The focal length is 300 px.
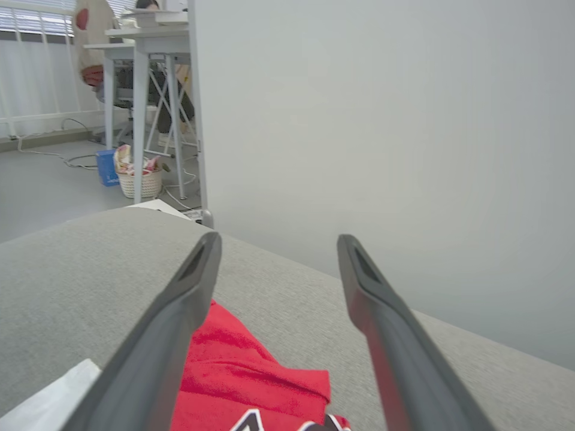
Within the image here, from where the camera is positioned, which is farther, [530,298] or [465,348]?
[530,298]

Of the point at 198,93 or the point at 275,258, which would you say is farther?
the point at 198,93

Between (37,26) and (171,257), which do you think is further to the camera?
(37,26)

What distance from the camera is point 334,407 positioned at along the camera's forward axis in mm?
255

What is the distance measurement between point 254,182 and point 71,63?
295.6cm

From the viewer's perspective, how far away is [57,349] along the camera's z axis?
28.3 centimetres

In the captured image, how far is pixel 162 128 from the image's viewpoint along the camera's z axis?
254.9 centimetres

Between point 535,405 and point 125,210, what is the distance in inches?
27.97

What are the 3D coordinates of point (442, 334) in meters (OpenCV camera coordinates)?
(0.184, 0.142, 0.360)

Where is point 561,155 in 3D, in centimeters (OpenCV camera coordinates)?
(36.4, -8.0, 40.1)

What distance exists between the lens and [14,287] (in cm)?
36.3

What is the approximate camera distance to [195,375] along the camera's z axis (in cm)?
23.2

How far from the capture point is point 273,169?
27.35 inches

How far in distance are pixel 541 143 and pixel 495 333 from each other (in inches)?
12.63

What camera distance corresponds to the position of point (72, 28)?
86.64 inches

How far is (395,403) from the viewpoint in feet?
0.206

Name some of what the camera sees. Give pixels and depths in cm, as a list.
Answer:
- garment [245, 378]: 23.2 cm

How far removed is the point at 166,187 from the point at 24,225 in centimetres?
70.1
